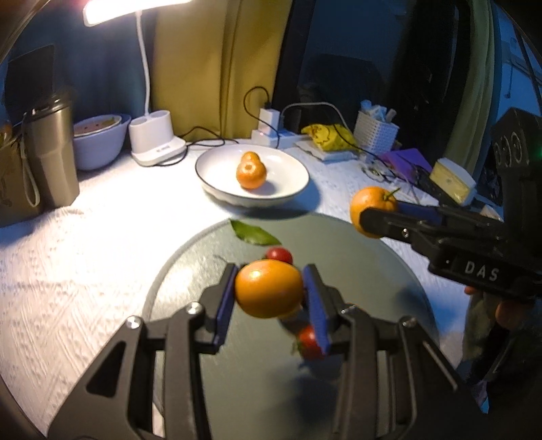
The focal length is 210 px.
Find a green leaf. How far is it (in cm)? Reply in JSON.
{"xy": [256, 234], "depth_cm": 23.7}
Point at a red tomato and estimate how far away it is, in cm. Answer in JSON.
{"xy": [308, 340], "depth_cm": 13.2}
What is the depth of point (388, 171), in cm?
42.6
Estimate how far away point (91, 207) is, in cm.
21.5
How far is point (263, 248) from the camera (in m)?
0.226
